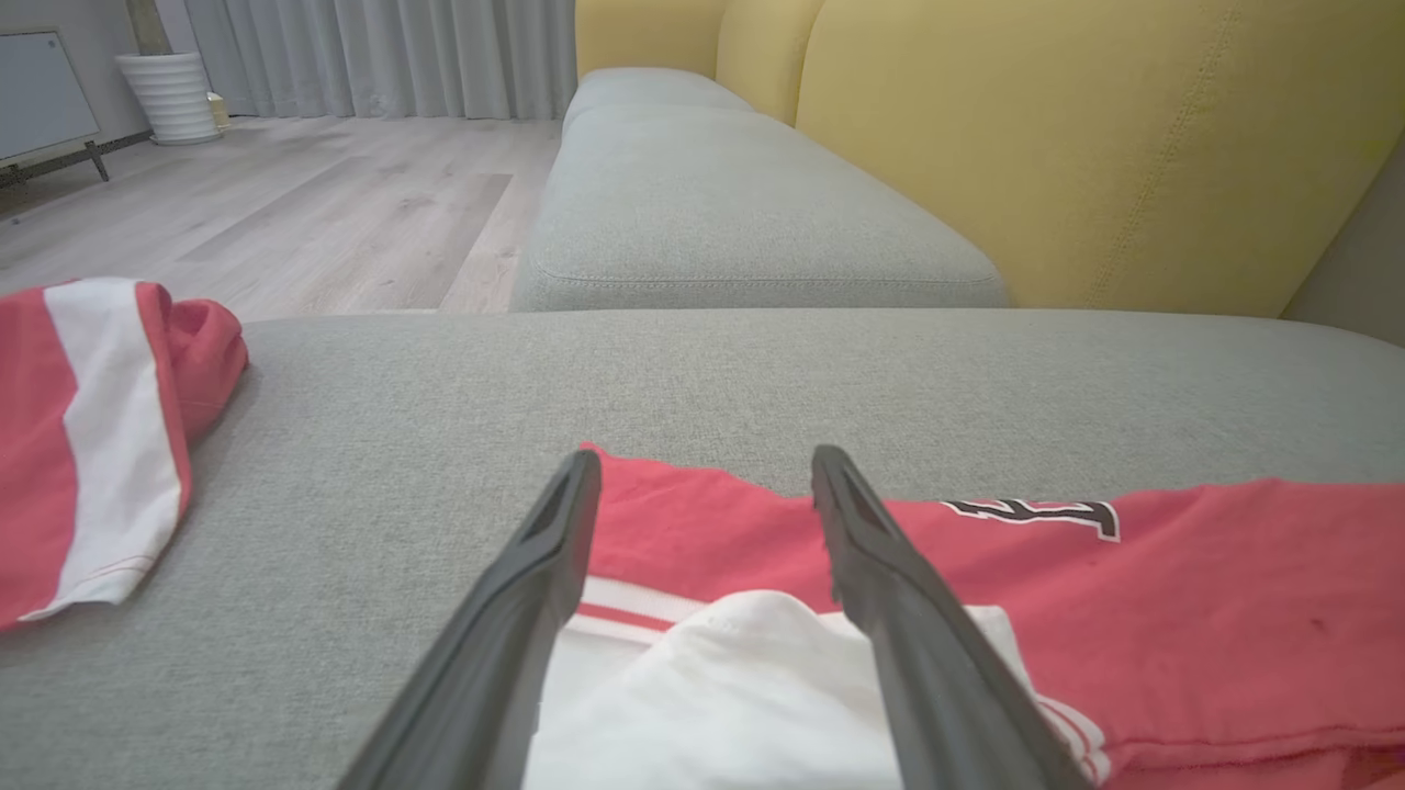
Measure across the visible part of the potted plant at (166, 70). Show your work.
Real size: about 31.8 cm
Edge pixels: (132, 87), (199, 55)
Size in pixels = sqrt((199 - 132)^2 + (87 - 55)^2) = 74 px
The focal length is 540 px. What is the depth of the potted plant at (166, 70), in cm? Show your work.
Distance = focal length * real size / size in pixels = 540 * 31.8 / 74 = 232.1 cm
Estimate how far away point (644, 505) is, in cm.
17.9
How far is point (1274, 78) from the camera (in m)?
0.437
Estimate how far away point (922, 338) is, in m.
0.358
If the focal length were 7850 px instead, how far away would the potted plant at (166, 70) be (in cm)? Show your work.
Distance = focal length * real size / size in pixels = 7850 * 31.8 / 74 = 3373.4 cm
